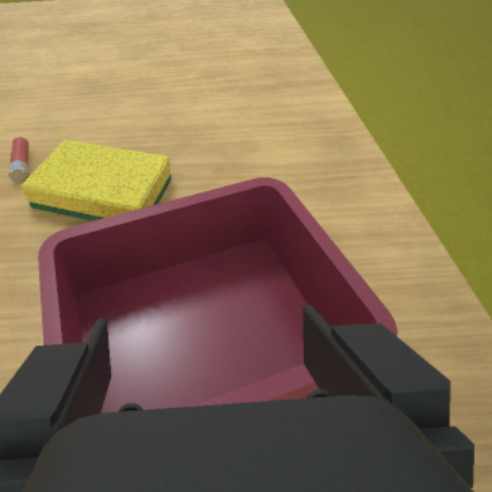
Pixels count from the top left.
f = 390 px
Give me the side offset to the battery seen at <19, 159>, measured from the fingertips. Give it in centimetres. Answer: left 14.5 centimetres
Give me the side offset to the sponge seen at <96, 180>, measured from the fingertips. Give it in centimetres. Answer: left 7.0 centimetres
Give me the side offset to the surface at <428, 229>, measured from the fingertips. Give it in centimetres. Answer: right 16.8 centimetres
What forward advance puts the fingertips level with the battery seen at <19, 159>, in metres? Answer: 0.224 metres
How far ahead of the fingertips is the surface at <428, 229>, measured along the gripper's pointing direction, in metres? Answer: 0.146 metres
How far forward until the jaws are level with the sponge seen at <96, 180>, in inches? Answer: 6.9 inches
